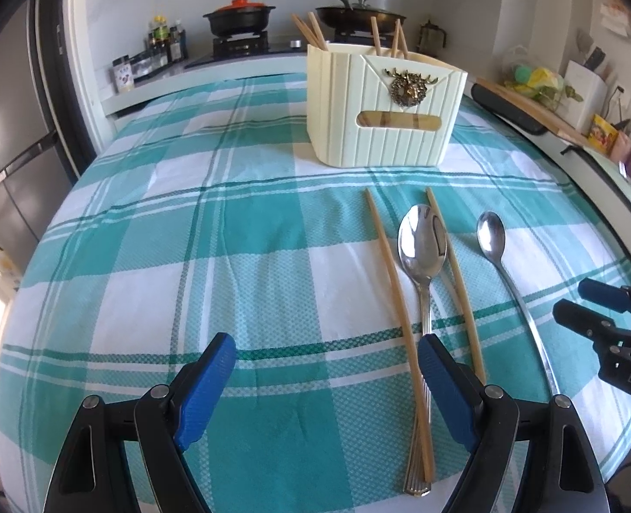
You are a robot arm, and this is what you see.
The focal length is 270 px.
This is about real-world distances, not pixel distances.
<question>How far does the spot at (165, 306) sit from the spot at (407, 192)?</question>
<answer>9.2 inches</answer>
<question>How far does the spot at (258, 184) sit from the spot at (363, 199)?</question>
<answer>4.1 inches</answer>
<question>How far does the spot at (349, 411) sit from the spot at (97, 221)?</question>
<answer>12.2 inches</answer>
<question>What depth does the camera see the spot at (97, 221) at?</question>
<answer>8.9 inches</answer>
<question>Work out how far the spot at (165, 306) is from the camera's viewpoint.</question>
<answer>6.5 inches</answer>
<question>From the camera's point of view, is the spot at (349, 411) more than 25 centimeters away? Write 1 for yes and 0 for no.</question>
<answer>0</answer>
